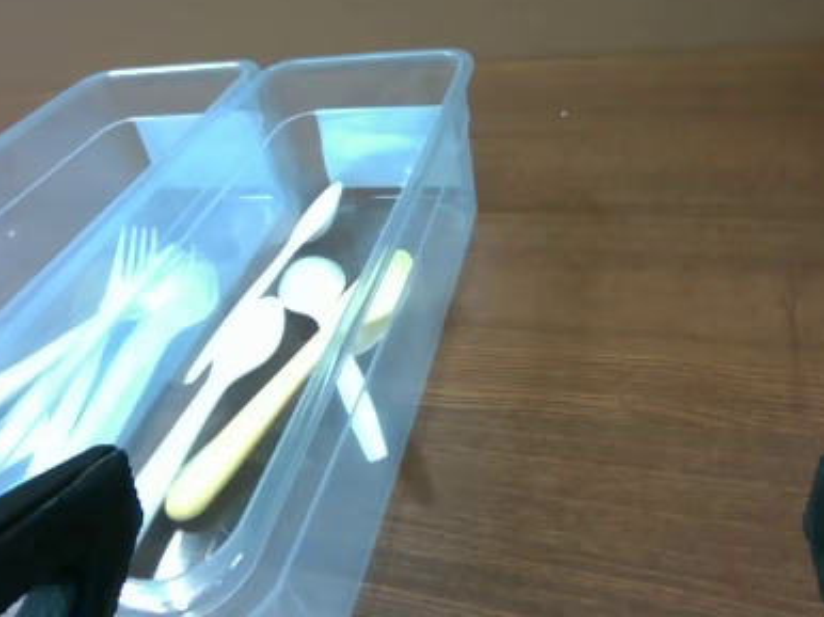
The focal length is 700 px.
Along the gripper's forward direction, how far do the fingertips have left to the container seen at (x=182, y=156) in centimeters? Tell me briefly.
Approx. 29.2 cm.
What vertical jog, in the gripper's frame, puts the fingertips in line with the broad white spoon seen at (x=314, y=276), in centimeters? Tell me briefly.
It's 11.7 cm down.
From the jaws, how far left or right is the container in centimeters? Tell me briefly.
Close to 16.2 cm left.
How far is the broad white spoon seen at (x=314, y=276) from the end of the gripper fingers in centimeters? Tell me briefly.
31.5 cm from the fingertips.
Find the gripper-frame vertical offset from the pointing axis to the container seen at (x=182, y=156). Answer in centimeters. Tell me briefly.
Shift 5.1 cm down.
